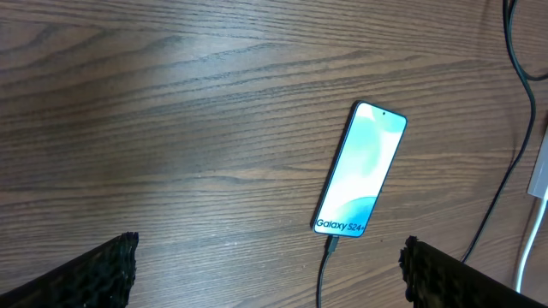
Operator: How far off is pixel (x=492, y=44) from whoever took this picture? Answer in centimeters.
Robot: Pixel (x=492, y=44) sits about 34.6 cm away.
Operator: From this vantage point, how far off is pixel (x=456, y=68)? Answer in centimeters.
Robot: I'd say 33.7 cm.
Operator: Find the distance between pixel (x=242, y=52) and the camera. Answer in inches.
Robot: The camera is 9.7 in from pixel (x=242, y=52).
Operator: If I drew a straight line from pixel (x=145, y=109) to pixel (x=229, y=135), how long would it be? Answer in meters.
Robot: Close to 0.075 m.
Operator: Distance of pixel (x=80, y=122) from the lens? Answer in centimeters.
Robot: It's 21.8 cm away.
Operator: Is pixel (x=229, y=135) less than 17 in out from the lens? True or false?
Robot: True
